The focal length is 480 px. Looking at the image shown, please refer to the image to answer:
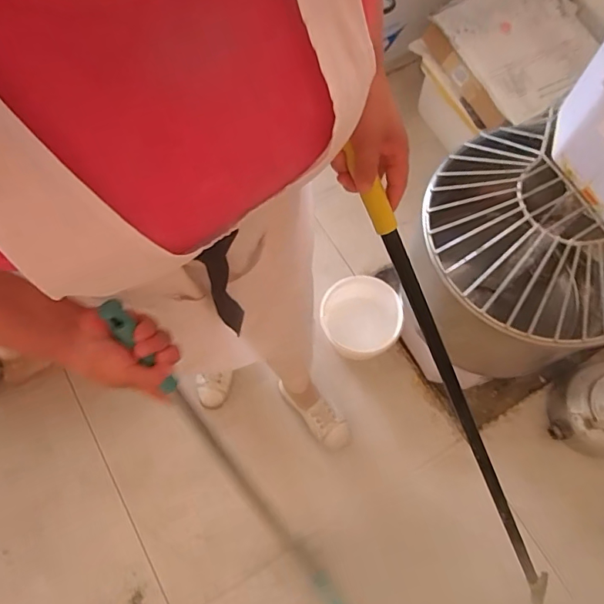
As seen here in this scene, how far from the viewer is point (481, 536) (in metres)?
1.067

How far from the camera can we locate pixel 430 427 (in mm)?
1187

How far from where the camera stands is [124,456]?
115.3 cm

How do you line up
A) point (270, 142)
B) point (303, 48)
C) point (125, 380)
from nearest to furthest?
1. point (303, 48)
2. point (270, 142)
3. point (125, 380)

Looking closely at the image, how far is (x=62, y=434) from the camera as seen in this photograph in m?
1.167

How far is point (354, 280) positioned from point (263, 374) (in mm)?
332

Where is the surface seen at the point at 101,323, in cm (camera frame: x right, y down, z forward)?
(-18.5, 2.1, 44.6)

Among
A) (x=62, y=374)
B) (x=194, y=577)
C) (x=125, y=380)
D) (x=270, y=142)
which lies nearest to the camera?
(x=270, y=142)

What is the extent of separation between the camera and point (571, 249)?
2.255ft

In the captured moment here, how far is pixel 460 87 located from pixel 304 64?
1219mm

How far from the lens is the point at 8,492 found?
1.117 meters

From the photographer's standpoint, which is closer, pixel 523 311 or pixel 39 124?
pixel 39 124

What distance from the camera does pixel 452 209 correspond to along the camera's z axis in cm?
78.6

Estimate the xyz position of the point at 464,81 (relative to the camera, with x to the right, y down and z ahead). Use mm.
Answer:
(428, -574, 1272)

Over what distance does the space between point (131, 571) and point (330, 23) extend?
3.868ft

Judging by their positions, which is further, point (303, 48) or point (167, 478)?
point (167, 478)

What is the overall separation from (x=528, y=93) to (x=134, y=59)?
1.243 m

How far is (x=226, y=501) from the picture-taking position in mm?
1122

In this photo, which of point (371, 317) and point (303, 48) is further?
point (371, 317)

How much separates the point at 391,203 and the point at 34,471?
1104 mm

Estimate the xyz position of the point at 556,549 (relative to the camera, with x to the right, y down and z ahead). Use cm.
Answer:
(59.0, 57.4, 105.5)

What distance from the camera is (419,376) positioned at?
1223 mm

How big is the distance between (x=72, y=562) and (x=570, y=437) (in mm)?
1191
